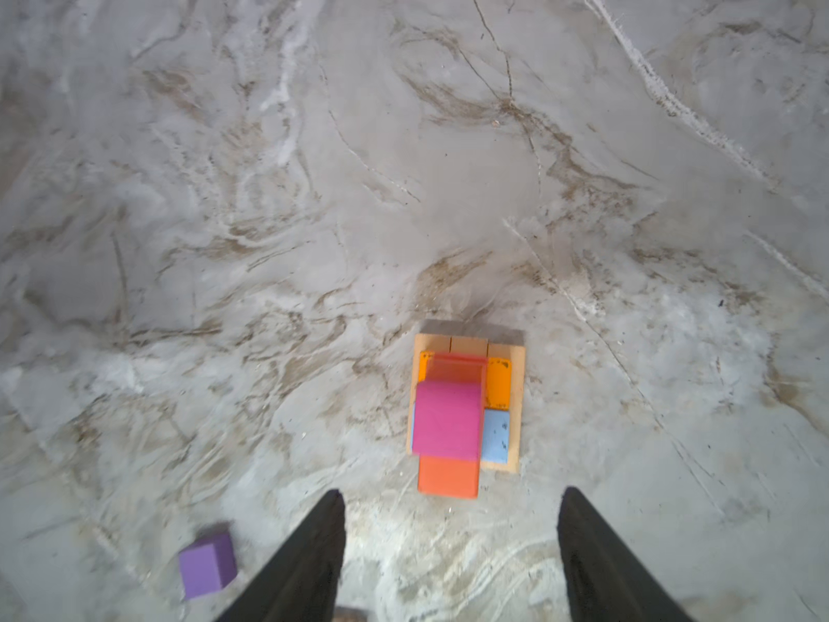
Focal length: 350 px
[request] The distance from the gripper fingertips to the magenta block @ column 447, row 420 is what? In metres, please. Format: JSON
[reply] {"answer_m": 0.059}
